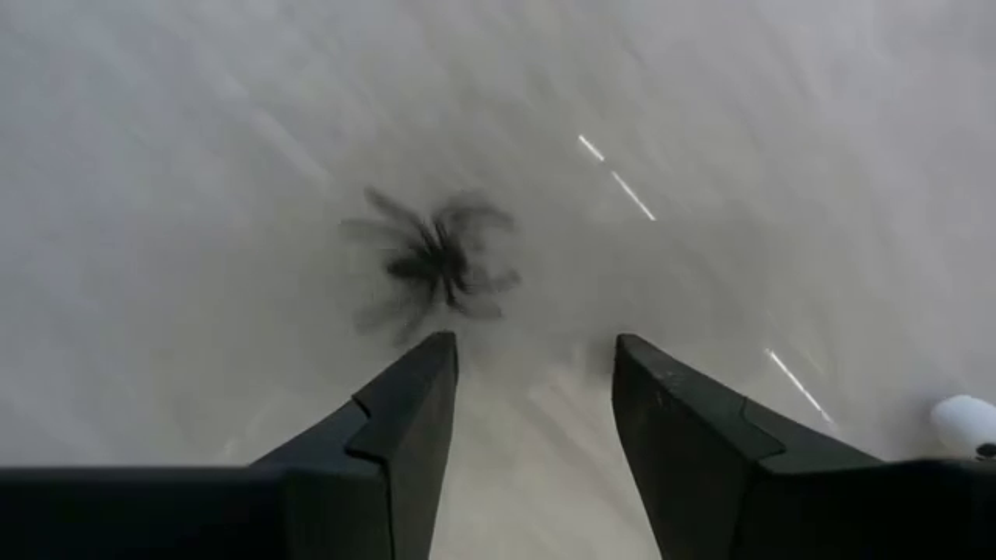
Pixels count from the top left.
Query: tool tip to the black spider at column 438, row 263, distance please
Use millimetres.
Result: 32
